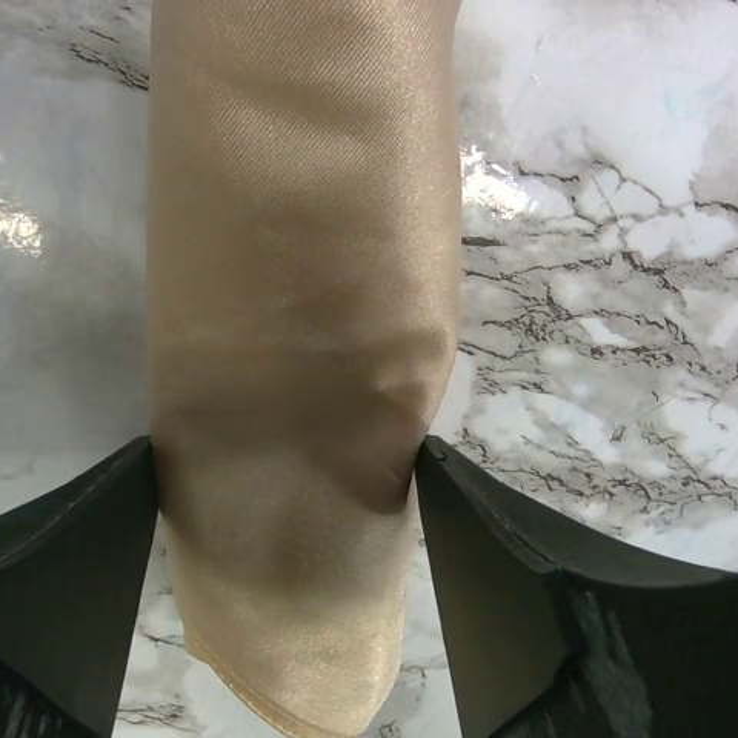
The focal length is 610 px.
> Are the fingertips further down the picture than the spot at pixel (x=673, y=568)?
no
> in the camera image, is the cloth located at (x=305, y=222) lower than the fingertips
no
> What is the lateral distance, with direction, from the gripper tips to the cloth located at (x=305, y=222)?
right: 0.005 metres
